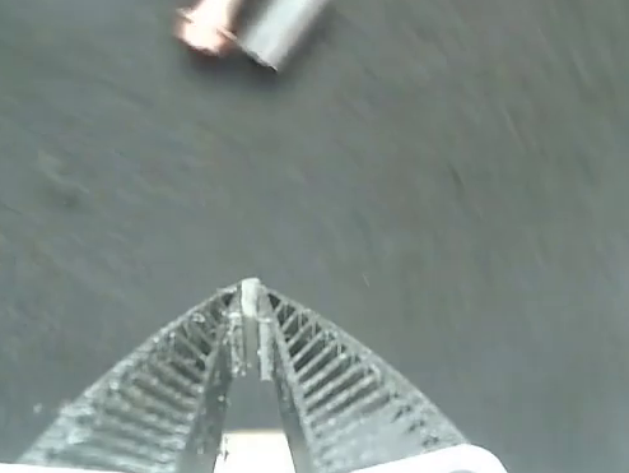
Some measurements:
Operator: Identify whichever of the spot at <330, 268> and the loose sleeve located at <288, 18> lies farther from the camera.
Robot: spot at <330, 268>
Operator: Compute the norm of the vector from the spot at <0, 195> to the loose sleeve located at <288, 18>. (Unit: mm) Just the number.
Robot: 130
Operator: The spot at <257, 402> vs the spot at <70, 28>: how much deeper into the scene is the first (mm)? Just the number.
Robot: 37
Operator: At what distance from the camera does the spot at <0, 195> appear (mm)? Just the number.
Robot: 224
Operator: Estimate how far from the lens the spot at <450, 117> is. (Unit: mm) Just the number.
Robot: 224
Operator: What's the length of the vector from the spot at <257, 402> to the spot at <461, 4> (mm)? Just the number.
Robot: 178
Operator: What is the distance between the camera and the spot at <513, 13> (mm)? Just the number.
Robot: 217
